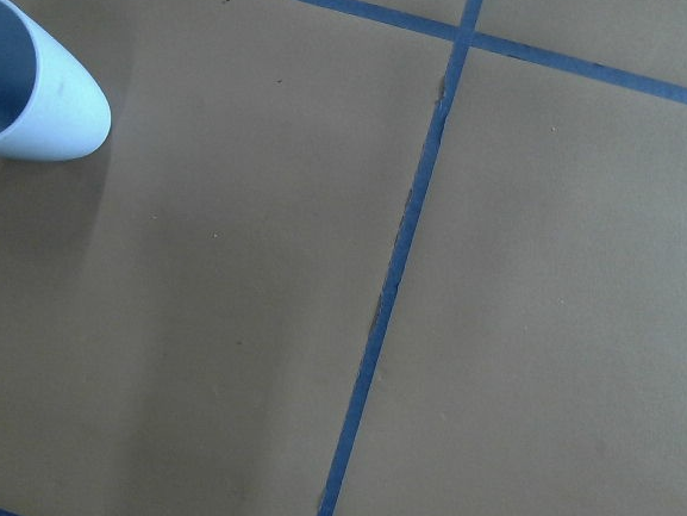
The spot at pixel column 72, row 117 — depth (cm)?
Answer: 30.6 centimetres
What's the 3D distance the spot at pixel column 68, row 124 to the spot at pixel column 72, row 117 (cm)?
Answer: 0.5 centimetres
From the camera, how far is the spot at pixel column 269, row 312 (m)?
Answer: 0.366 metres
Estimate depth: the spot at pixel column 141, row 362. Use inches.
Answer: 14.5 inches
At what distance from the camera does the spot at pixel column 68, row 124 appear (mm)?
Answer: 306 millimetres
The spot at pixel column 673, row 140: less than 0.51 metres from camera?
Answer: yes
